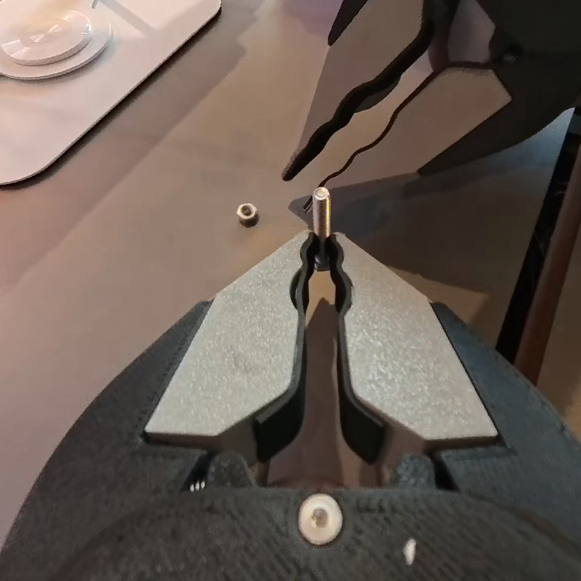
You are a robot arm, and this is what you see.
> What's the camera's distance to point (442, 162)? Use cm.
13.5
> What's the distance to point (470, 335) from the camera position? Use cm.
8.2
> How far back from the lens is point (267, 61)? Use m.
0.253
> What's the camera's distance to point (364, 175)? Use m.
0.155
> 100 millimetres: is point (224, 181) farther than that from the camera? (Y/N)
Y
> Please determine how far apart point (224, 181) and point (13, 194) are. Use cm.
12.3
